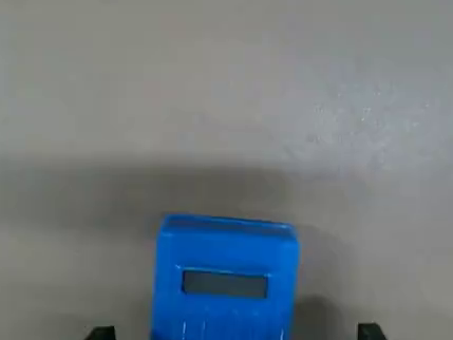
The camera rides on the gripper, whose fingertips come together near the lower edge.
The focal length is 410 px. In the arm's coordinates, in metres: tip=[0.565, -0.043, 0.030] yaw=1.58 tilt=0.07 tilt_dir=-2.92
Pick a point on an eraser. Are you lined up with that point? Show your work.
Eraser: pixel (222, 326)
Spot straight below the gripper: (240, 327)
Offset right in the picture ~ -0.006 m
Offset up in the picture ~ 0.004 m
Picture right, in the arm's axes = (cos(yaw), sin(yaw)) = (cos(1.58), sin(1.58)) = (-0.009, 1.000)
Picture up, in the arm's axes = (-sin(yaw), cos(yaw)) = (-1.000, -0.009)
Move = offset right * picture right + offset up * picture up = -0.006 * (-0.009, 1.000) + 0.004 * (-1.000, -0.009) = (-0.004, -0.006) m
Goal = tip + move = (0.565, -0.043) + (-0.004, -0.006) = (0.561, -0.049) m
Distance to move = sqrt((-0.004)**2 + (-0.006)**2) = 0.007 m
Lined up (within 0.02 m)? 0.007 < 0.02, so yes
